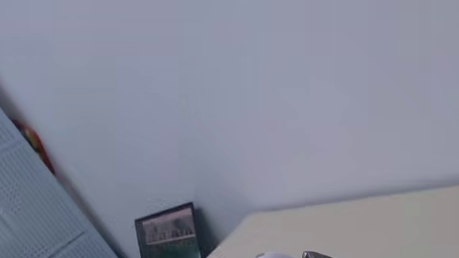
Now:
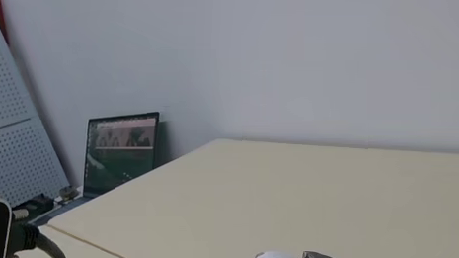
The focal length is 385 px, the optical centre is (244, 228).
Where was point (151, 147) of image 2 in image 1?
[194, 234]
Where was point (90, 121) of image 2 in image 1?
[136, 221]
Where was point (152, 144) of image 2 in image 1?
[194, 231]
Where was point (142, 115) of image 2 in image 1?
[178, 207]
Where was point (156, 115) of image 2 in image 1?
[190, 204]
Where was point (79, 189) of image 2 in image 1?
out of view
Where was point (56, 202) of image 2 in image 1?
out of view
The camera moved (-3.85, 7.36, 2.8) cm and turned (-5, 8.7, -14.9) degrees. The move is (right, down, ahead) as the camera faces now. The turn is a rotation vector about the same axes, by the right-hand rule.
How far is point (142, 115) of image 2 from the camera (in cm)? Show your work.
In image 1: (178, 207)
Lens distortion: small
With the camera's turn undone = (178, 207) rotated by (5, -8.7, 14.9) degrees = (128, 147)
Disparity in y = 147 − 115 = 32 px
Pixels from centre = 147 − 228 = -81 px
Depth = (focal length × move down − pixels from centre × move ahead) / disparity = (385 × 7.36 − (-81) × 2.8) / 32 = (2833.6 − (-226.8)) / 32 = 3060.4 / 32 = 95.6 cm
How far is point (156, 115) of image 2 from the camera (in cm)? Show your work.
In image 1: (190, 204)
Lens distortion: small
With the camera's turn undone = (190, 204) rotated by (5, -8.7, 14.9) degrees = (141, 147)
Disparity in y = 147 − 115 = 32 px
Pixels from centre = 147 − 228 = -81 px
Depth = (focal length × move down − pixels from centre × move ahead) / disparity = (385 × 7.36 − (-81) × 2.8) / 32 = (2833.6 − (-226.8)) / 32 = 3060.4 / 32 = 95.6 cm
